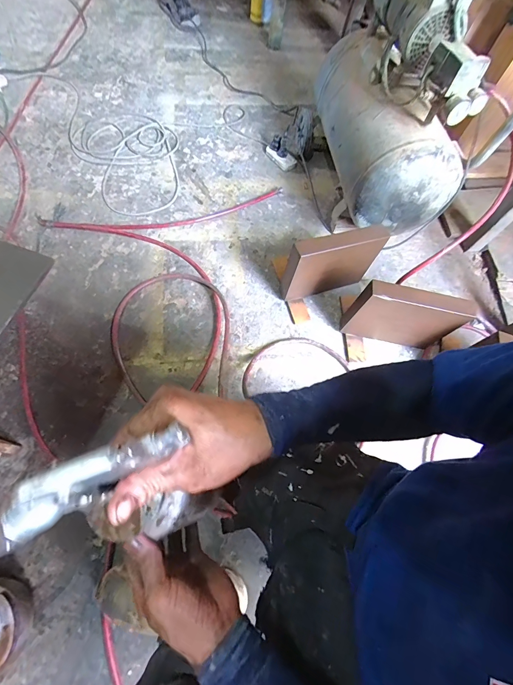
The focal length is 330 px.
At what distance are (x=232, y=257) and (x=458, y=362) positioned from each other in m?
0.774

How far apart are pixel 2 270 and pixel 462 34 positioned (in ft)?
3.469

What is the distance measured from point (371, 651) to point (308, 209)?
1070 millimetres

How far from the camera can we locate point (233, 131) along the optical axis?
1.221 m

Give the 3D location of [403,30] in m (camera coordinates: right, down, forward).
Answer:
(0.327, -0.692, 0.731)

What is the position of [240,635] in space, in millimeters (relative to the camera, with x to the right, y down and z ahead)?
(-15, 268, 300)

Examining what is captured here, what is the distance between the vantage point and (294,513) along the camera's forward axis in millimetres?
459

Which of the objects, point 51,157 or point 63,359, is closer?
point 63,359

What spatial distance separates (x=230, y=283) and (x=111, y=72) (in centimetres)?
111.2

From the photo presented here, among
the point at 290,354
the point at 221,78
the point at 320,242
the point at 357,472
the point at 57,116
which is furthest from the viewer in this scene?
the point at 221,78

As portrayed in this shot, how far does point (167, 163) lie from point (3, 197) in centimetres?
52.5

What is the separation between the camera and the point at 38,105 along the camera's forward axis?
3.979ft

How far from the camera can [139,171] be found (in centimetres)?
111.4

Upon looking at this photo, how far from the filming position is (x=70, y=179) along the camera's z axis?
42.81 inches

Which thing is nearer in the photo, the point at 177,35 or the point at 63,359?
the point at 63,359

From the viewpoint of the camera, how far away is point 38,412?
76.2 centimetres

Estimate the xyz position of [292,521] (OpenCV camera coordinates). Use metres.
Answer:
(0.050, 0.248, 0.454)

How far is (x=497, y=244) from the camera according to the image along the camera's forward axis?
42.59 inches

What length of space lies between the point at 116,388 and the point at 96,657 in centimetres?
52.2

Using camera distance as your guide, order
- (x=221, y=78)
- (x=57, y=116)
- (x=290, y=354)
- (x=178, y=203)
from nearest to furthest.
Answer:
1. (x=290, y=354)
2. (x=178, y=203)
3. (x=57, y=116)
4. (x=221, y=78)

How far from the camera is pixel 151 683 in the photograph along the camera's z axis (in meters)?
0.423

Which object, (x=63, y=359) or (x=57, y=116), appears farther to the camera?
(x=57, y=116)

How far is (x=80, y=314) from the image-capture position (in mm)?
891
